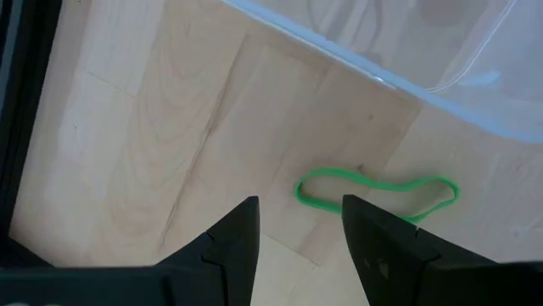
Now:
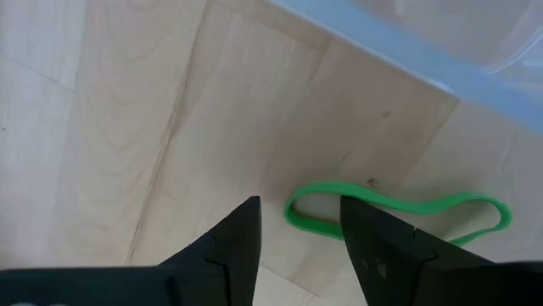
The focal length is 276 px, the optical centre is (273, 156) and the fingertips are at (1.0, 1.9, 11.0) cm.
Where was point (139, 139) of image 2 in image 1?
[183, 137]
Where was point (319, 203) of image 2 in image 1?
[322, 183]
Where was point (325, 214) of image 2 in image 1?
[325, 193]
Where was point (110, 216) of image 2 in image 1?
[151, 199]
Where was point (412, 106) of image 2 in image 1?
[389, 112]
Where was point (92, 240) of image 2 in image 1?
[134, 219]
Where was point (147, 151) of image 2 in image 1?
[188, 146]
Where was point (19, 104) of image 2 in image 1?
[91, 108]
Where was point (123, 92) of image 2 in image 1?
[174, 100]
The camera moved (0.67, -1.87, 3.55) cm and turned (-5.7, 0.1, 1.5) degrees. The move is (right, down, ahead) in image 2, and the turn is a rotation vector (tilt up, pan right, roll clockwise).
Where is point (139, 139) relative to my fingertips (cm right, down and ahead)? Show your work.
Same point in image 1: (183, 137)
Lens distortion: small
Without the rotation = (183, 137) rotated by (5.7, -0.1, -1.5) degrees = (181, 112)
Parallax in x = 181 - 139 = 42 px
Pixels from centre = 181 - 273 = -92 px
Depth = (focal length * move right - pixels from centre * move ahead) / parallax = (276 * 0.67 - (-92) * 3.55) / 42 = (184.92 - (-326.6)) / 42 = 511.52 / 42 = 12.2 cm
Right of the camera = (x - centre x) * depth / focal length = (139 - 273) * 12.2 / 276 = -5.9 cm
Down from the camera = (y - centre y) * depth / focal length = (139 - 156) * 12.2 / 276 = -0.8 cm
From the fingertips = (right, down, depth) - fingertips = (-5.9, -0.8, 12.2) - (1.0, 1.9, 11.0) = (-6.9, -2.7, 1.2) cm
Between the fingers? no
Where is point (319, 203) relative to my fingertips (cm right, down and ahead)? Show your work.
Same point in image 1: (322, 183)
Lens distortion: small
Without the rotation = (322, 183) rotated by (5.7, -0.1, -1.5) degrees = (322, 154)
Parallax in y = 154 - 203 = -49 px
Pixels from centre = 154 - 156 = -2 px
Depth = (focal length * move down - pixels from centre * move ahead) / parallax = (276 * (-1.87) - (-2) * 3.55) / (-49) = (-516.12 - (-7.1)) / (-49) = -509.02 / (-49) = 10.4 cm
Right of the camera = (x - centre x) * depth / focal length = (319 - 273) * 10.4 / 276 = 1.7 cm
Down from the camera = (y - centre y) * depth / focal length = (203 - 156) * 10.4 / 276 = 1.8 cm
From the fingertips = (right, down, depth) - fingertips = (1.7, 1.8, 10.4) - (1.0, 1.9, 11.0) = (0.7, -0.1, -0.6) cm
Between the fingers? yes
